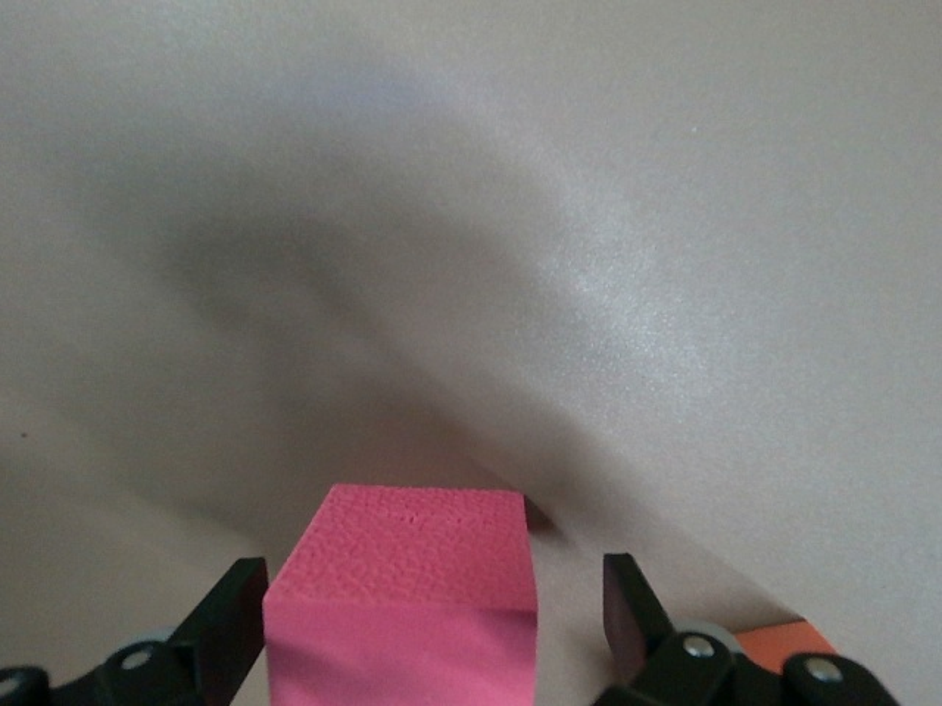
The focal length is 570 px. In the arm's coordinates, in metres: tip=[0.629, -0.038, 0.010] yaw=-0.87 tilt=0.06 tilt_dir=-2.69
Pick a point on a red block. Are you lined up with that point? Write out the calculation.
Red block: pixel (398, 602)
Going straight down, the gripper lands at: (437, 562)
Offset right in the image ~ -0.005 m
Offset up in the image ~ 0.016 m (measured in the arm's xy plane; from this camera angle, the point appears below the landing spot)
Image right, in the arm's axes = (cos(yaw), sin(yaw)) = (cos(-0.87), sin(-0.87)) = (0.645, -0.764)
Image up, in the arm's axes = (-sin(yaw), cos(yaw)) = (0.764, 0.645)
Move = offset right * image right + offset up * image up = -0.005 * (0.645, -0.764) + 0.016 * (0.764, 0.645) = (0.009, 0.014) m
Goal = tip + move = (0.629, -0.038) + (0.009, 0.014) = (0.638, -0.024) m
Length of the move = sqrt(0.009**2 + 0.014**2) = 0.017 m
Lined up (within 0.02 m)? 0.017 < 0.02, so yes
